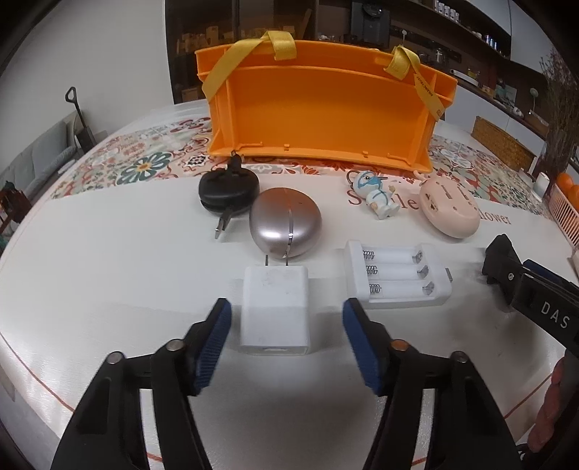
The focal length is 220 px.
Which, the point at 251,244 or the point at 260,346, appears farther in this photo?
the point at 251,244

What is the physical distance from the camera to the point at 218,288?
0.140 meters

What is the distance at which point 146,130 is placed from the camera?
418 millimetres

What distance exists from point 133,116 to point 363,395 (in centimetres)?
208.8

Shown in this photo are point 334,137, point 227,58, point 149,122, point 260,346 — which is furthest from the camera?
point 149,122

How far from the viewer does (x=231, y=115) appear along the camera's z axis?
0.204 m

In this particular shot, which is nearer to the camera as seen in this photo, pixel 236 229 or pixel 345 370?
pixel 345 370

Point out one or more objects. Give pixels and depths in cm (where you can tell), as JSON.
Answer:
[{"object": "battery holder", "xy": [398, 274], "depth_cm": 14.3}, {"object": "black cable reel", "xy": [228, 188]}, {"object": "silver case", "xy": [284, 227], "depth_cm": 14.1}, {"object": "orange crate", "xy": [318, 105], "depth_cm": 20.3}, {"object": "white charger", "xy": [275, 310], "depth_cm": 10.9}, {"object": "small figurine", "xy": [378, 197], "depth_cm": 18.4}]

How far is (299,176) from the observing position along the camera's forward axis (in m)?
0.234

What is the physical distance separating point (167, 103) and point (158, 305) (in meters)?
1.777

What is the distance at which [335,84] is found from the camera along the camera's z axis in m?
0.180

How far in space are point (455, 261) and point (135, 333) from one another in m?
0.255

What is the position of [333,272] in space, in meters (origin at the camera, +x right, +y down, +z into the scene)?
(0.032, 0.018, 0.150)

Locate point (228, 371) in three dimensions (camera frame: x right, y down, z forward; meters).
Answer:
(-0.031, 0.068, 0.104)

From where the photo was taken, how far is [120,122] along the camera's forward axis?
4.190 ft

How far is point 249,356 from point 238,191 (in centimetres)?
12.5

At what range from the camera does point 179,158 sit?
276mm

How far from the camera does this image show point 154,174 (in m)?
0.247
